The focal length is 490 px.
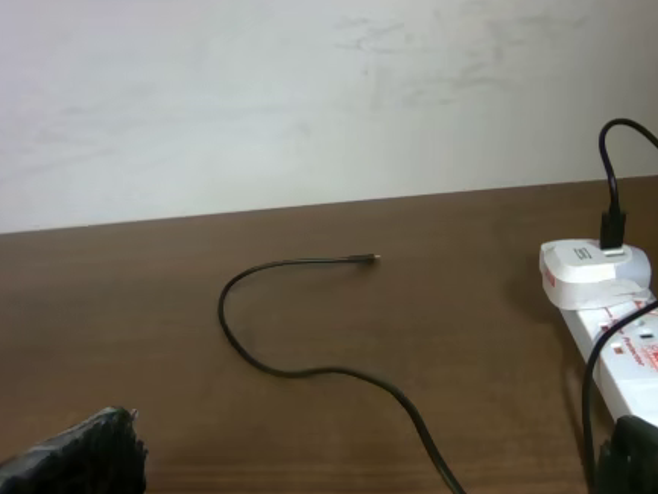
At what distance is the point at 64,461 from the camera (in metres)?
0.077

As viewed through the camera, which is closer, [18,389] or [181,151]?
[18,389]

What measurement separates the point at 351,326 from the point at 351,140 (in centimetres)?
27.0

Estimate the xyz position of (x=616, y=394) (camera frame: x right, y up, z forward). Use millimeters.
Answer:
(169, -87, 272)

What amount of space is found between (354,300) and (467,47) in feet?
1.018

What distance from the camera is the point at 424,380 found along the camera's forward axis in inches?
13.23

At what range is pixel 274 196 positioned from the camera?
638mm

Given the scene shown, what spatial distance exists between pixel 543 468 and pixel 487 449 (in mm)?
32

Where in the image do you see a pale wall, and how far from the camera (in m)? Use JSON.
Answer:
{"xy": [348, 88], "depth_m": 0.565}

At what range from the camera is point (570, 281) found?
1.083ft

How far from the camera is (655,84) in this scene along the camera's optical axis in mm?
529

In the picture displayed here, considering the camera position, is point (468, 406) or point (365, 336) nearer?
point (468, 406)

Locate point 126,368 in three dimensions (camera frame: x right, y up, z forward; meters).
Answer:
(-0.157, -0.096, 0.400)

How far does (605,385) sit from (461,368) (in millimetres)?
93

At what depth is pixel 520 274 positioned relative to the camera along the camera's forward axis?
43.1 cm

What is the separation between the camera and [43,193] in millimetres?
665

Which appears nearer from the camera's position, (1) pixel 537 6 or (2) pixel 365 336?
(2) pixel 365 336

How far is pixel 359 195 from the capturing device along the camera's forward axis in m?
0.627
